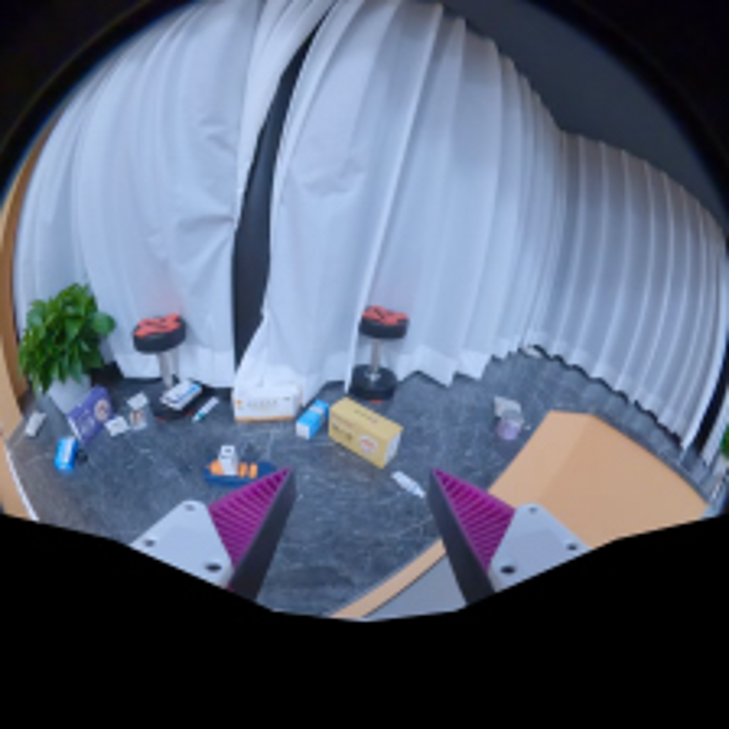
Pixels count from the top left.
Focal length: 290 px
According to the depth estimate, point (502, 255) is 86.7 cm from the camera.
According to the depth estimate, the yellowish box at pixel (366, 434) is 64.8 cm from the camera.
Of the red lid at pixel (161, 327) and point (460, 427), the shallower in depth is the red lid at pixel (161, 327).
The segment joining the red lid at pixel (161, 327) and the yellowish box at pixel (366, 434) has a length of 59.0 cm.
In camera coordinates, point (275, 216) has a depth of 57.7 cm.
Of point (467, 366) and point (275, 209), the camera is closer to point (275, 209).
